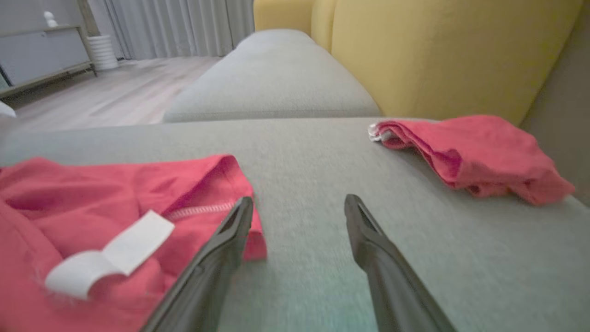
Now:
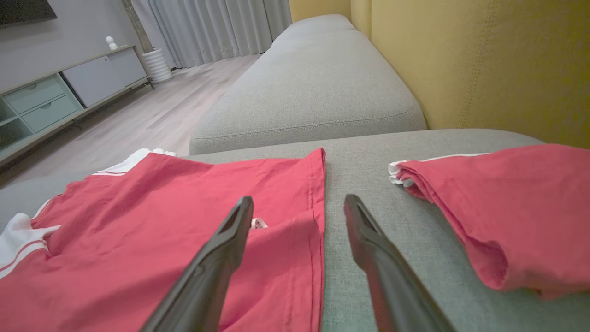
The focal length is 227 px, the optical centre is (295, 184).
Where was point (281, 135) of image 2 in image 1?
[262, 117]
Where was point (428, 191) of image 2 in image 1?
[405, 134]
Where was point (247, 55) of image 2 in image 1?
[205, 55]
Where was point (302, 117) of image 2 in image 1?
[281, 103]
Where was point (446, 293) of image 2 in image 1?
[420, 196]
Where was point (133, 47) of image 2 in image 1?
[77, 28]
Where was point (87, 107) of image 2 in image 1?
[14, 85]
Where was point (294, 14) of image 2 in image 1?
[257, 24]
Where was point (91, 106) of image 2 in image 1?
[19, 85]
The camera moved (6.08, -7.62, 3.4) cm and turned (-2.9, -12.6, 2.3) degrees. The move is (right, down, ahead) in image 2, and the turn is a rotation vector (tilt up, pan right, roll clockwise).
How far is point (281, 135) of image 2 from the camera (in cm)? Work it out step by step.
In image 1: (262, 117)
Lens distortion: small
Without the rotation = (262, 117) rotated by (2.9, 12.6, -2.3) degrees = (309, 105)
Disparity in y = 105 − 135 = -30 px
Pixels from centre = 105 − 184 = -79 px
Depth = (focal length × move down − pixels from centre × move ahead) ÷ disparity = (227 × (-7.62) − (-79) × 3.4) ÷ (-30) = (-1729.74 − (-268.6)) ÷ (-30) = -1461.14 ÷ (-30) = 48.7 cm
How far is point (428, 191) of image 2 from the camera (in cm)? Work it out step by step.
In image 1: (405, 134)
Lens distortion: small
Without the rotation = (405, 134) rotated by (2.9, 12.6, -2.3) degrees = (475, 107)
Disparity in y = 107 − 191 = -84 px
Pixels from centre = 107 − 184 = -77 px
Depth = (focal length × move down − pixels from centre × move ahead) ÷ disparity = (227 × (-7.62) − (-77) × 3.4) ÷ (-84) = (-1729.74 − (-261.8)) ÷ (-84) = -1467.94 ÷ (-84) = 17.5 cm
